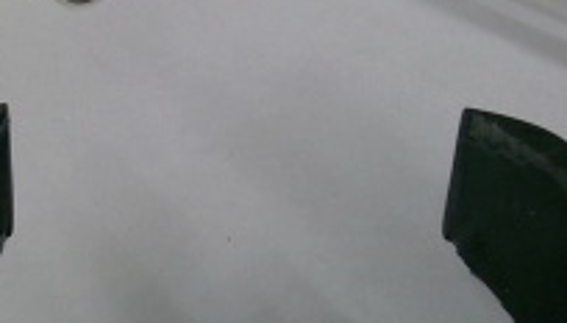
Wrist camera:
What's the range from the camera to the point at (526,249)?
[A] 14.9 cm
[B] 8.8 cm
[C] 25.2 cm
[B] 8.8 cm
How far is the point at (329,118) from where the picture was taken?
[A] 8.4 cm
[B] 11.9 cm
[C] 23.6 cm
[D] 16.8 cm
[D] 16.8 cm
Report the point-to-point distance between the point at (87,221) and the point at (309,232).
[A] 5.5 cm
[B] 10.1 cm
[A] 5.5 cm
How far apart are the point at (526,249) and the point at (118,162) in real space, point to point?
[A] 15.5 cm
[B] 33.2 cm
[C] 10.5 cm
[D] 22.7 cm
[C] 10.5 cm
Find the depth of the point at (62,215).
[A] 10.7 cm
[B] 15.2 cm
[B] 15.2 cm
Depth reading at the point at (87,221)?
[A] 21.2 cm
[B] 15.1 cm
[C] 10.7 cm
[B] 15.1 cm
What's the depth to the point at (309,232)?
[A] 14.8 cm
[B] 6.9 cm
[A] 14.8 cm
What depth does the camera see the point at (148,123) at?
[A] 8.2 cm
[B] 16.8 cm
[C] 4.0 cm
[B] 16.8 cm
